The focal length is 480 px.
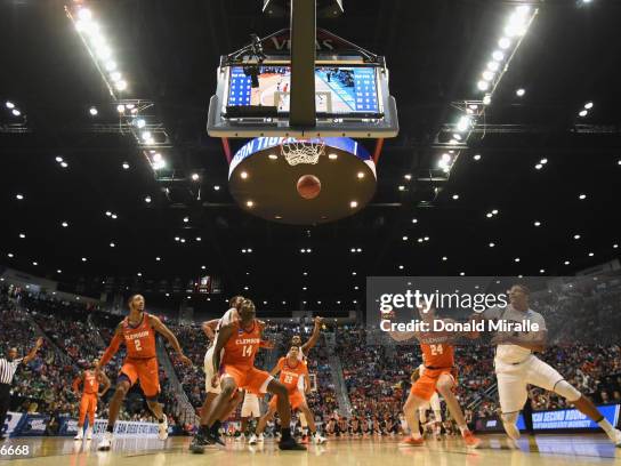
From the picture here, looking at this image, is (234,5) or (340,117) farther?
(234,5)

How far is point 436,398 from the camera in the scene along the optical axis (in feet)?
33.8

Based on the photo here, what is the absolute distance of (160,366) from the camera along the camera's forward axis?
28.9 metres

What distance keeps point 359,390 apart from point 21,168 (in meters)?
20.1

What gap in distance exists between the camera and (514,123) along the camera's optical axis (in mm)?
12328

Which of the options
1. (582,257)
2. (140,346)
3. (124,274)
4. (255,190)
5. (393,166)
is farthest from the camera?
(124,274)

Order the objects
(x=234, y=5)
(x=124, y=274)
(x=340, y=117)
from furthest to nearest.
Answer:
(x=124, y=274) > (x=234, y=5) > (x=340, y=117)

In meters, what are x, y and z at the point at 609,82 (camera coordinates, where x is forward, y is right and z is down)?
(10.90, 6.76, -3.40)

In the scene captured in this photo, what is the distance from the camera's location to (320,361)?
30.9m

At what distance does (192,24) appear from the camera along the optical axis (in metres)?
9.44

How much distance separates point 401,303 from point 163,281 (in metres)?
15.6

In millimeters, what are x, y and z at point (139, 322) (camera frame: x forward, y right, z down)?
(6094, -2193, 1151)

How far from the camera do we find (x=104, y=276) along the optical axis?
30.2m

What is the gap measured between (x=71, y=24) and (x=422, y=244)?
657 inches

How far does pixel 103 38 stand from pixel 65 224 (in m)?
14.0

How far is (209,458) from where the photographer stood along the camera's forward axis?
403cm

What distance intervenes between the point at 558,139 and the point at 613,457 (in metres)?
11.1

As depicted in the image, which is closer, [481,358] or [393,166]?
[393,166]

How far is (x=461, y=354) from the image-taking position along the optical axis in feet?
92.6

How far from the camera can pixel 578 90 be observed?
36.7ft

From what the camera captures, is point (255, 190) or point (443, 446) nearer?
point (443, 446)

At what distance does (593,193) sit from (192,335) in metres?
24.9

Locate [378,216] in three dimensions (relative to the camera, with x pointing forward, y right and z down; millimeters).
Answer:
(18556, 2633, -642)
